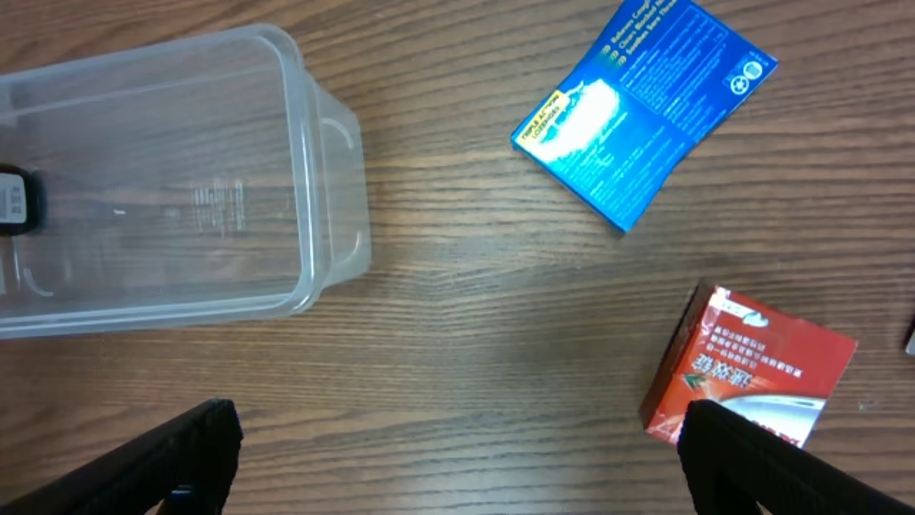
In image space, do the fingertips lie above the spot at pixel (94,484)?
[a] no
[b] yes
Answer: [b]
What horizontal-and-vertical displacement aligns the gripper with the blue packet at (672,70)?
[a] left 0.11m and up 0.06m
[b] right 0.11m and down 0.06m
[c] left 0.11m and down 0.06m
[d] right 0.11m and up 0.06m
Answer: [d]
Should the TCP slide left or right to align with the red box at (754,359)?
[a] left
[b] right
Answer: [b]
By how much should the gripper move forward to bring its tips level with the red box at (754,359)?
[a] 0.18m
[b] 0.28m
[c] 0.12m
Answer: [c]
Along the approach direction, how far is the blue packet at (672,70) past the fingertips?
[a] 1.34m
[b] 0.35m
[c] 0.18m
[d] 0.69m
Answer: [c]
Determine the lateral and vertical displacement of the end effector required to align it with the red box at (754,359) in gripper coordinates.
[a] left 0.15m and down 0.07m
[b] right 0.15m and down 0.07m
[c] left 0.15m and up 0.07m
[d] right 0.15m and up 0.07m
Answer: [b]
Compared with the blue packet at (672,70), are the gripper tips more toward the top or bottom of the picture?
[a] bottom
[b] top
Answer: [a]
